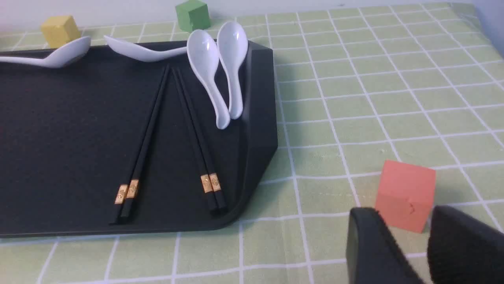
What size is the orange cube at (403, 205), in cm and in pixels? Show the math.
Actual size ≈ 4.8 cm
Edges: (398, 228), (412, 165)
Size in the image = √((412 − 398)² + (228 − 165)²) = 65 px
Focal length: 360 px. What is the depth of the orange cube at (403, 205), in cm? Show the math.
Distance = focal length × actual size / size in the image = 360 × 4.8 / 65 = 26.6 cm
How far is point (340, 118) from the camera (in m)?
0.368
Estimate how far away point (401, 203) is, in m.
0.252
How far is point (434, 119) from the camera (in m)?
0.354
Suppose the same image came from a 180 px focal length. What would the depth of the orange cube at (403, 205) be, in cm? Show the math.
Distance = focal length × actual size / size in the image = 180 × 4.8 / 65 = 13.3 cm
